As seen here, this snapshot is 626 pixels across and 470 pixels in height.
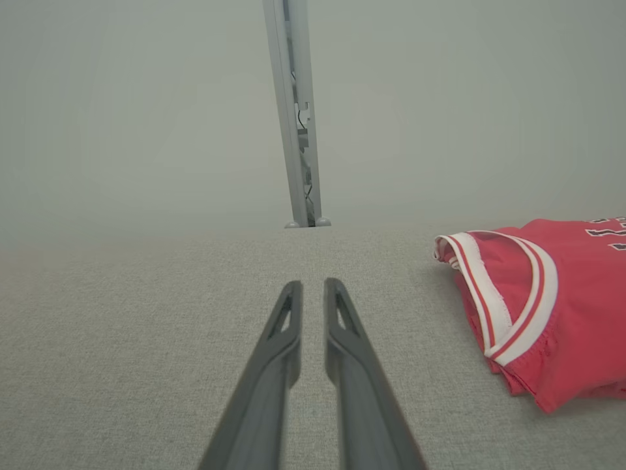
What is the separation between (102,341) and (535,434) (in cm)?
35.2

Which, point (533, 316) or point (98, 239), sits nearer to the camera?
point (533, 316)

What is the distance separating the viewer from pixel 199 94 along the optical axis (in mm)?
669

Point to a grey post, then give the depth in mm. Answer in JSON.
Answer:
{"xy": [290, 132], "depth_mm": 703}

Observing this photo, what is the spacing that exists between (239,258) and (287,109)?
0.41 m

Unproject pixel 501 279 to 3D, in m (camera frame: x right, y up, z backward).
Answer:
(0.159, -0.038, -0.270)

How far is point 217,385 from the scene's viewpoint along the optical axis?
9.33 inches

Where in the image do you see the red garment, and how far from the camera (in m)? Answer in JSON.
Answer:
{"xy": [583, 314], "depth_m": 0.213}

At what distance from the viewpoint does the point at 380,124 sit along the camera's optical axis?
2.266 feet

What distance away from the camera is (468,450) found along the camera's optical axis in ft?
0.61

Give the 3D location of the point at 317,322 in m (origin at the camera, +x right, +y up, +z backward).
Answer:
(0.003, -0.077, -0.279)

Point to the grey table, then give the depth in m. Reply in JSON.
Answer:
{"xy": [55, 339], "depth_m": 0.294}

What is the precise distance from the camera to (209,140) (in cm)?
70.6

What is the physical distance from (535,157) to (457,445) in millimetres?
709

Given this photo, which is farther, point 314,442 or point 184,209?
point 184,209

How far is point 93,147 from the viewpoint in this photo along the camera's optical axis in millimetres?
712

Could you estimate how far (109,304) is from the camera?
33.4 centimetres

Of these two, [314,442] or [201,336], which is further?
[201,336]

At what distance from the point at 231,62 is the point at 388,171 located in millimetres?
388

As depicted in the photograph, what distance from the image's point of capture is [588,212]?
2.450 ft
